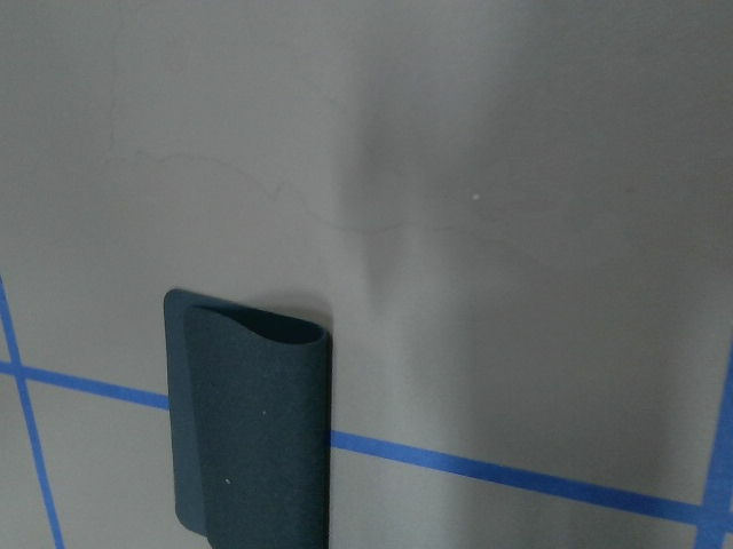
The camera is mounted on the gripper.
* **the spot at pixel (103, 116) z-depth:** 0.267 meters
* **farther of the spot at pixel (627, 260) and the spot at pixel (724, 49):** The spot at pixel (627, 260)
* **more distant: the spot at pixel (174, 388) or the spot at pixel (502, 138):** The spot at pixel (174, 388)
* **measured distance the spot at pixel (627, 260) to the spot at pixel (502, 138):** 0.065 meters
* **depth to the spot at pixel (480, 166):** 0.206 meters
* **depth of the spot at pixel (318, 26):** 0.214 meters
